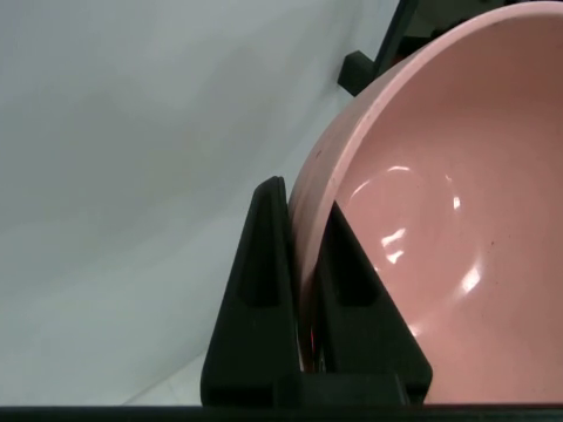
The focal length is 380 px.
What distance is the point at (435, 326) from the camera at?
A. 33.2 in B. 15.2 in C. 6.9 in D. 72.8 in
C
What distance is the point at (127, 355) from the camera at?
A. 13.6 in B. 8.7 in
A
What distance is the point at (519, 363) from the camera at?
A. 24.8 in B. 6.6 in C. 15.9 in D. 10.2 in
B
What distance is the point at (459, 238) from the camera at?
A. 3.4 in B. 0.8 in C. 7.0 in D. 1.6 in
C
What distance is the point at (432, 306) from the camera at?
A. 14.1 in B. 7.0 in
B
What distance is the point at (137, 229) from the camera at?
A. 3.8 in B. 5.4 in C. 10.6 in D. 7.5 in
C
